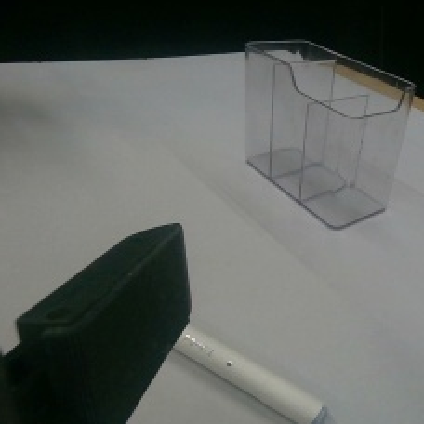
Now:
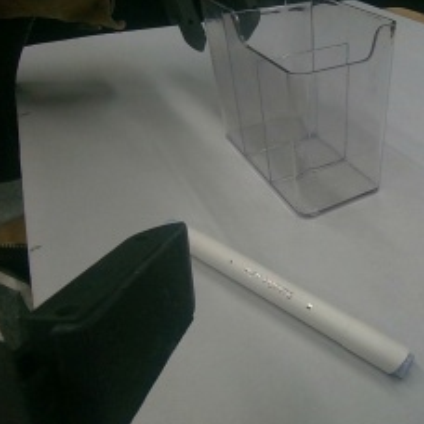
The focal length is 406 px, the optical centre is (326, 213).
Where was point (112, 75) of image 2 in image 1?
[30, 110]
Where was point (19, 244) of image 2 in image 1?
out of view
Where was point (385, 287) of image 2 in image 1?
[304, 340]
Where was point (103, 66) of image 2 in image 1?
[20, 99]
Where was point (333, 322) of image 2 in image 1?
[253, 378]
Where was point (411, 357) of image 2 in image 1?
[325, 410]
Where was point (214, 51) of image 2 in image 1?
moved
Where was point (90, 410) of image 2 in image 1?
on the gripper
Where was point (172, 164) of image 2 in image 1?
[93, 211]
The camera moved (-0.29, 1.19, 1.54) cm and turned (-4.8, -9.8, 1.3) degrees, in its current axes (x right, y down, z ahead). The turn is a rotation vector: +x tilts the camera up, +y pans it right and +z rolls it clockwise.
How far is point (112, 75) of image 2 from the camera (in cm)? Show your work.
Same point in image 1: (30, 110)
Lens distortion: small
With the camera's turn undone = (30, 110) rotated by (4.8, 9.8, -1.3) degrees = (118, 91)
Shift in y = 91 - 75 = 16 px
Pixels from centre = 91 - 213 = -122 px
Depth = (focal length · move down - pixels from centre · move ahead) / shift = (406 · 1.19 - (-122) · 1.54) / 16 = (483.14 - (-187.88)) / 16 = 671.02 / 16 = 41.9 cm
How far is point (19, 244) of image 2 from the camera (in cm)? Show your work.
Same point in image 1: out of view, so can't triangulate
Estimated depth ≈ 31.4 cm
